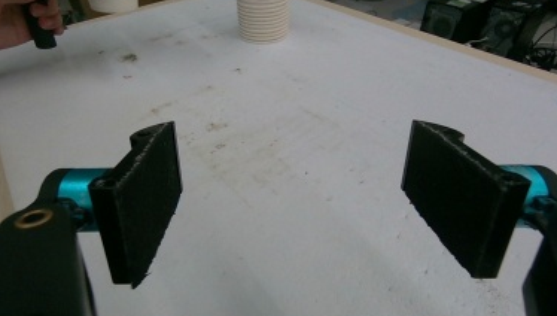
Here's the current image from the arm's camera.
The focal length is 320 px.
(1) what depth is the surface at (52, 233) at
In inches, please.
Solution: The camera is 2.4 in from the surface at (52, 233).
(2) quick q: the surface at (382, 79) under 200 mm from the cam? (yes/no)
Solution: No
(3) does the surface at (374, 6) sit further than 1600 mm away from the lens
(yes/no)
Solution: Yes
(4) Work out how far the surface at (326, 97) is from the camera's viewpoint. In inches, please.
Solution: It's about 13.9 in away.
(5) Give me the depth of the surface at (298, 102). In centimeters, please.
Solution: 34.7 cm from the camera.
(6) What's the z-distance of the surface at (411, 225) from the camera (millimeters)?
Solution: Roughly 230 mm from the viewpoint.
